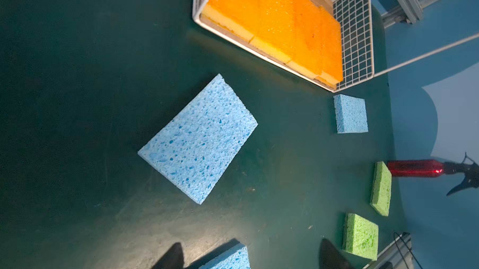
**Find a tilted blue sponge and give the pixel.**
(198,138)

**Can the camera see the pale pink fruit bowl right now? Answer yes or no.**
No.

